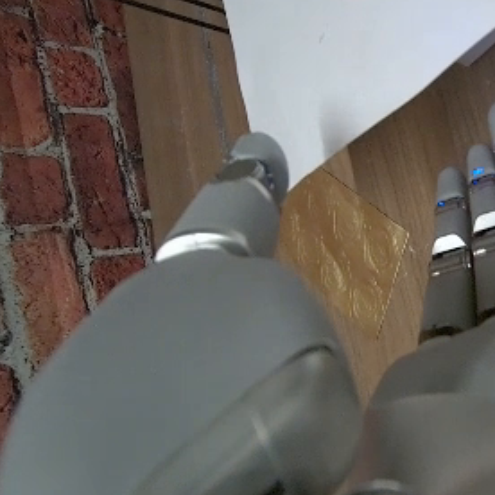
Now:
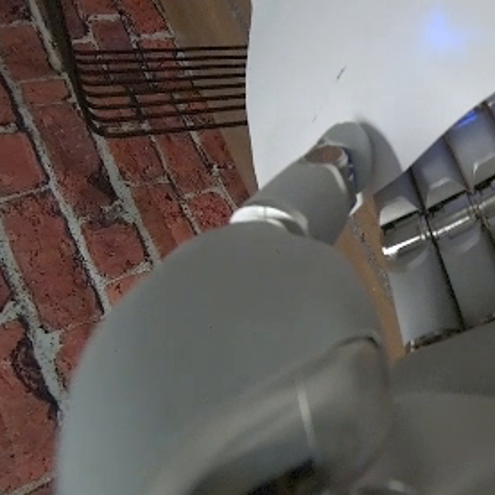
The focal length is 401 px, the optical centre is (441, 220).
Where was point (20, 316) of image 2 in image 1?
out of view
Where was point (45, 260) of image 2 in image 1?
out of view
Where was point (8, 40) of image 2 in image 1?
out of view
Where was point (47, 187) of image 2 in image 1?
out of view
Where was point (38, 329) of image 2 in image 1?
out of view
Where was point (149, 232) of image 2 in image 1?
out of view
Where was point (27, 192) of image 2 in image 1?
out of view
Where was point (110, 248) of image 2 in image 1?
out of view
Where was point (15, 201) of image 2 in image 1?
out of view
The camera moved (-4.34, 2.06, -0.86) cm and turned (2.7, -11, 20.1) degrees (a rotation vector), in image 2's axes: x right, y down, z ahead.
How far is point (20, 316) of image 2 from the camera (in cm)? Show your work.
Match in image 1: out of view, so can't triangulate
Depth ≈ 48.7 cm
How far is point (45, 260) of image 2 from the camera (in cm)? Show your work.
Match in image 1: out of view, so can't triangulate
Depth ≈ 52.1 cm
